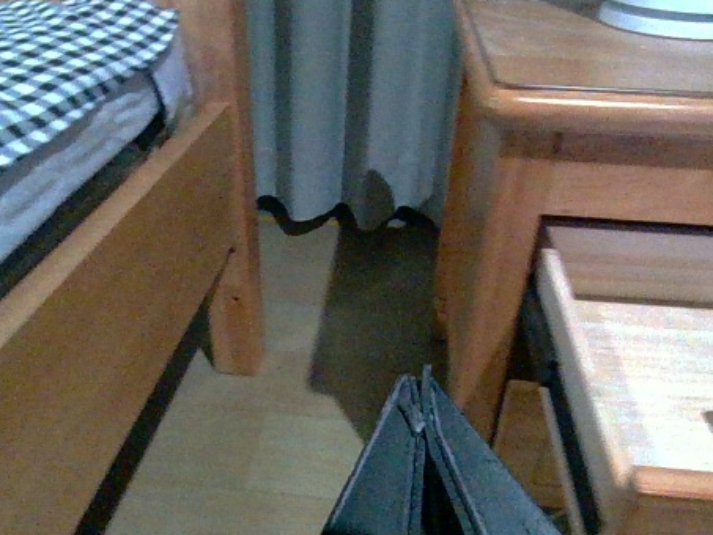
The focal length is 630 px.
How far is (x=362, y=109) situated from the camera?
1121 millimetres

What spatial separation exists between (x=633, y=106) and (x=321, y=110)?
781 mm

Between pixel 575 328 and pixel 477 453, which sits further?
pixel 575 328

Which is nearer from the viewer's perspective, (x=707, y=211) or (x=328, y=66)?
(x=707, y=211)

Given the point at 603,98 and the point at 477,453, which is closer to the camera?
the point at 477,453

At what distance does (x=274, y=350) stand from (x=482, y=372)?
49.1 cm

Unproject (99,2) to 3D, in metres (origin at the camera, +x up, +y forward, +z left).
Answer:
(0.253, 0.594, 0.244)

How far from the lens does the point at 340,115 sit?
3.741 ft

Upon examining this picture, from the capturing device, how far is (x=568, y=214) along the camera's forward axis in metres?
0.440

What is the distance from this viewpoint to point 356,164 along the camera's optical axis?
1186 mm

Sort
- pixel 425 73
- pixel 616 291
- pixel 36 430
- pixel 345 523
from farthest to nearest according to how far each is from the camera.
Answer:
1. pixel 425 73
2. pixel 616 291
3. pixel 36 430
4. pixel 345 523

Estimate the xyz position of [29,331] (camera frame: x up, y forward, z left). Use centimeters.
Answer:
(-3.5, 33.8, 17.8)

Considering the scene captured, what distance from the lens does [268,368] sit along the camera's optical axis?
0.910 meters

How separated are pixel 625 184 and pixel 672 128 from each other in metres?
0.048

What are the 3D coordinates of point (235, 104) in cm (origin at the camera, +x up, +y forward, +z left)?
(17.7, 68.2, 13.2)

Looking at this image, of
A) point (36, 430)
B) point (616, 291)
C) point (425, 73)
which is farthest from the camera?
point (425, 73)

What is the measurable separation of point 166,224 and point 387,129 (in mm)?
661

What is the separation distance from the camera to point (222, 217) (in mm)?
668

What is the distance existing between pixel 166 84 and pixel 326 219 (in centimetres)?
75.7

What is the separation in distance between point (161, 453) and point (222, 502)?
0.111 meters

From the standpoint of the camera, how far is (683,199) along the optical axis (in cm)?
42.6

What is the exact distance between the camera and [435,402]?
0.092 m

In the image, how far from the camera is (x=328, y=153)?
1167 mm
